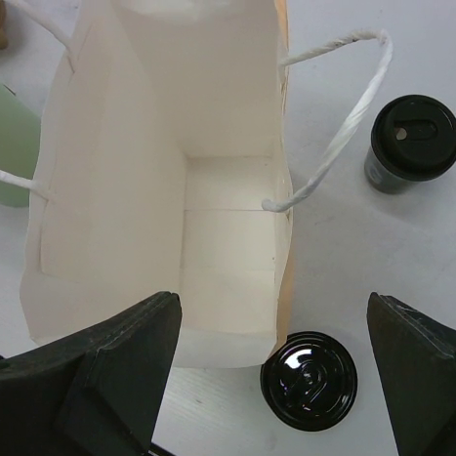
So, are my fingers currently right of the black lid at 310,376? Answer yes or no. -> no
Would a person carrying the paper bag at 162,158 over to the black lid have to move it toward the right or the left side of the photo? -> right
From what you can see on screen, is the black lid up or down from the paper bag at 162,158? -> down
